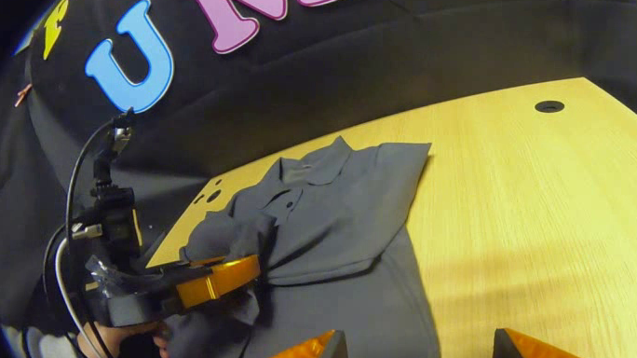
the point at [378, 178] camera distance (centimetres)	42.3
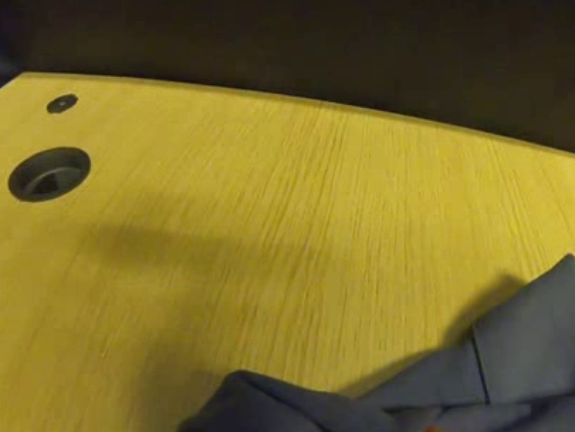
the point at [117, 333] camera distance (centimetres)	18.6
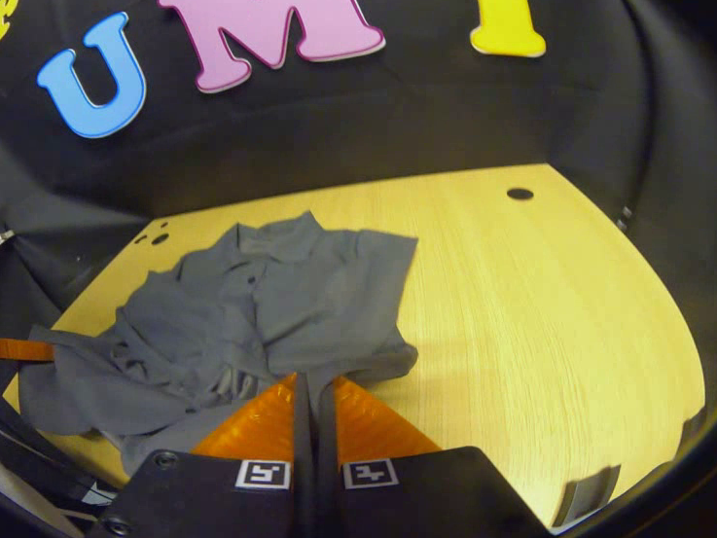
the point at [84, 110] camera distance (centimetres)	38.4
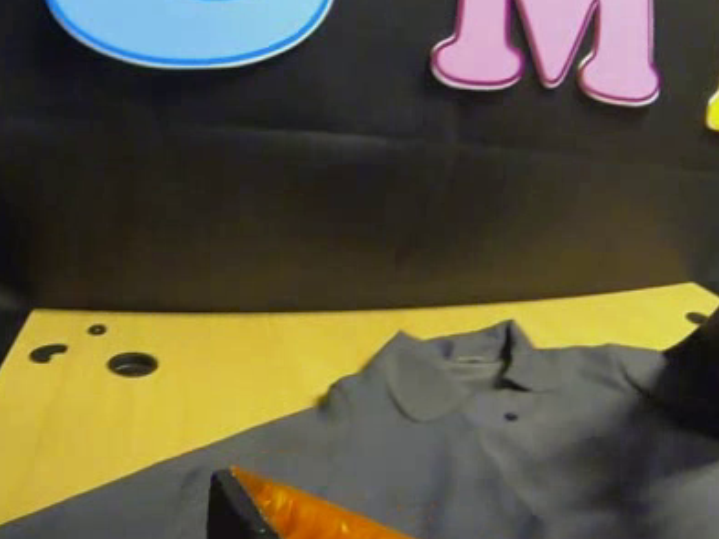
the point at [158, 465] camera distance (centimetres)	42.6
